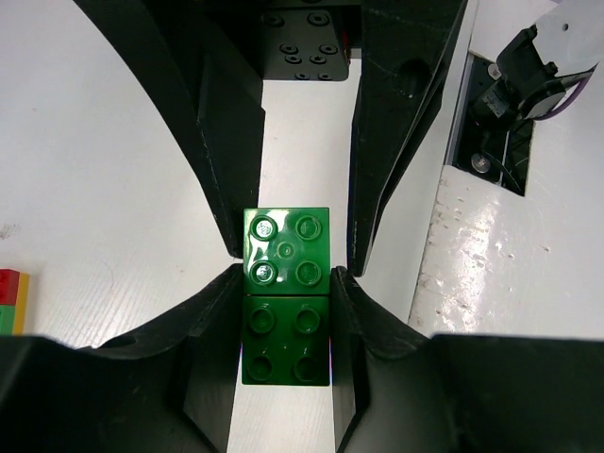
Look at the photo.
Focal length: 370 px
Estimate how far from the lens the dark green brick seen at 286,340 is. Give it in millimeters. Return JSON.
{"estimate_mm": 127}

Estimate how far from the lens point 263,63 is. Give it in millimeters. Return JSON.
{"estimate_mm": 144}

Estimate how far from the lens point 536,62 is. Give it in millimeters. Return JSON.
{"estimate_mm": 394}

